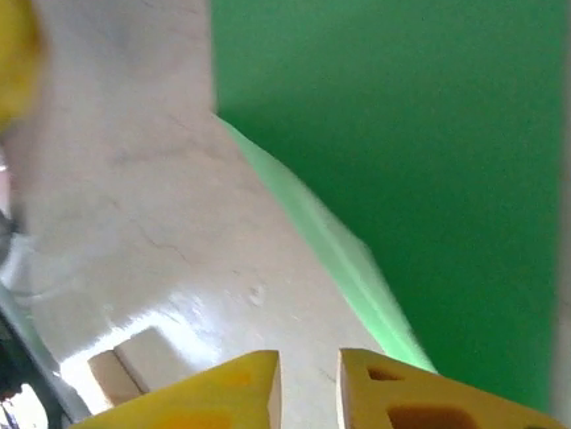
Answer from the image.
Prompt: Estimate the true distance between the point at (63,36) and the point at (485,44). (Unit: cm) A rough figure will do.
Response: 19

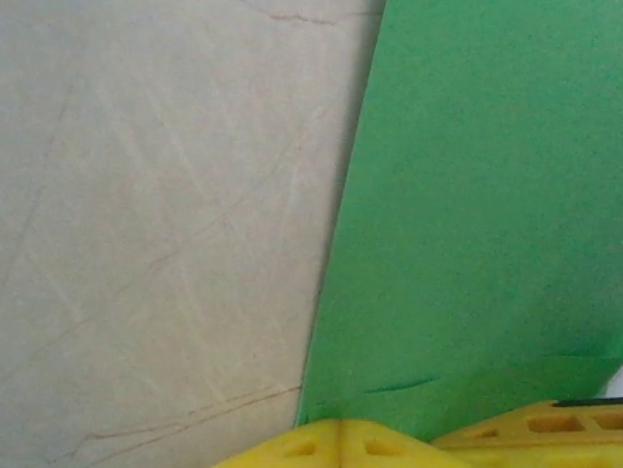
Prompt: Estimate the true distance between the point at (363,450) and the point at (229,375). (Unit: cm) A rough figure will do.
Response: 2

